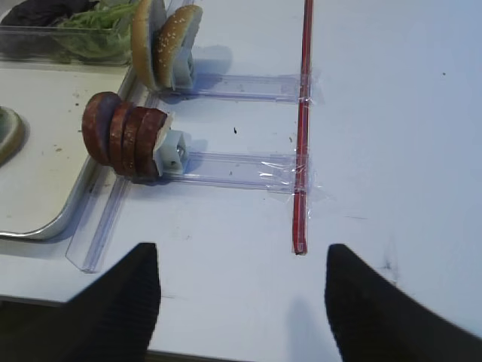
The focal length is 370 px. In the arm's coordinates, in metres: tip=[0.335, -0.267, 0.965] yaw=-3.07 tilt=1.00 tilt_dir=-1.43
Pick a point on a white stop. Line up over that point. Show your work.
White stop: pixel (172, 149)
Where the gripper would land: (264, 359)
Gap right in the image ≈ -0.072 m
Gap up in the image ≈ 0.156 m
Image right, in the arm's axes = (cos(yaw), sin(yaw)) = (cos(-3.07), sin(-3.07)) = (-0.997, -0.072)
Image up, in the arm's axes = (-sin(yaw), cos(yaw)) = (0.072, -0.997)
Move = gap right × image right + gap up × image up = -0.072 × (-0.997, -0.072) + 0.156 × (0.072, -0.997) = (0.083, -0.150) m
Goal = tip + move = (0.335, -0.267) + (0.083, -0.150) = (0.418, -0.417) m
Length of the move = √(0.083² + (-0.150)²) = 0.171 m
Lined up to begin with (within 0.02 m)? 0.171 ≥ 0.02, so no
